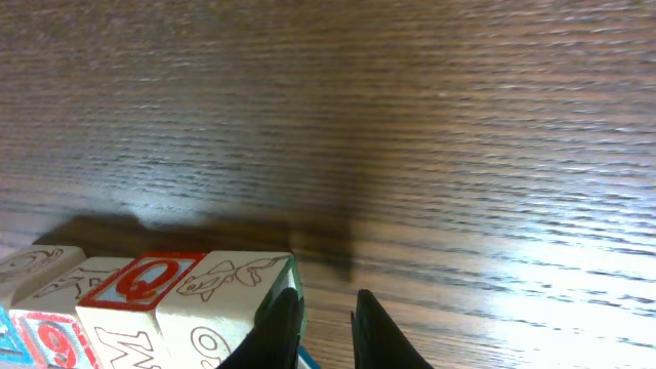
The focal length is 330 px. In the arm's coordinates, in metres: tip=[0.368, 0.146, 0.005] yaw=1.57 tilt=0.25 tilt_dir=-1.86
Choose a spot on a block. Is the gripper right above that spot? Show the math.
Block: at (44, 316)
Where the gripper would land: (334, 277)
Gap right in the image ≈ -0.085 m
Gap up in the image ≈ -0.009 m
Image right, in the arm's axes = (cos(yaw), sin(yaw)) = (cos(1.57), sin(1.57)) = (0.001, 1.000)
Image up, in the arm's axes = (-sin(yaw), cos(yaw)) = (-1.000, 0.001)
Move = gap right × image right + gap up × image up = -0.085 × (0.001, 1.000) + (-0.009) × (-1.000, 0.001) = (0.009, -0.085) m
Target = tip + move = (0.368, 0.146) + (0.009, -0.085) = (0.377, 0.061) m
Distance to move = √(0.009² + (-0.085)²) = 0.085 m
Lined up (within 0.02 m)? 0.085 ≥ 0.02, so no
